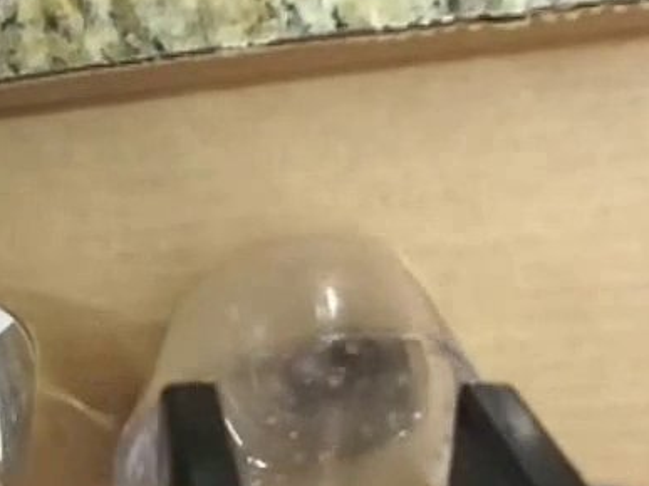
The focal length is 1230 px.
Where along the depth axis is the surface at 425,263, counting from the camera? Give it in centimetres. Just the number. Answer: 32.1
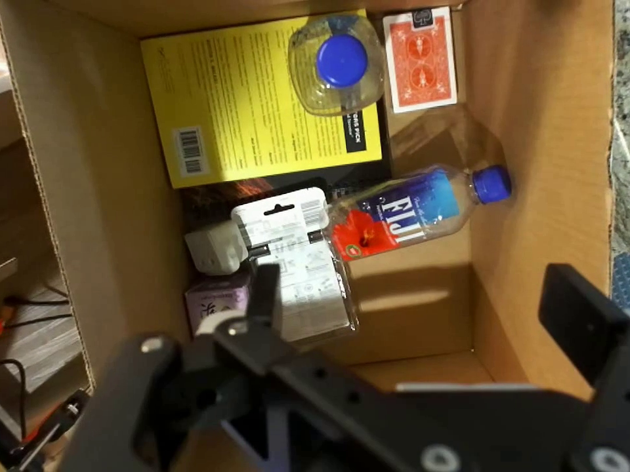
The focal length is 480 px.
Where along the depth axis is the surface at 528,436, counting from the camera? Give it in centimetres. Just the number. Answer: 8.4
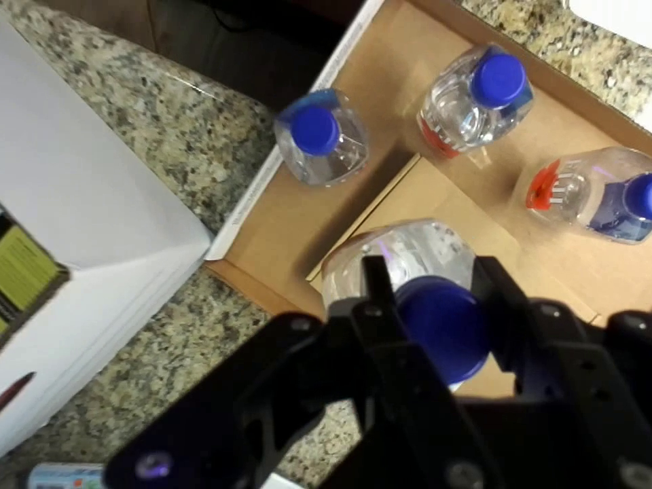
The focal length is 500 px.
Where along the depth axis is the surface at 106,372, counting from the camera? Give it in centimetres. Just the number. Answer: 54.5
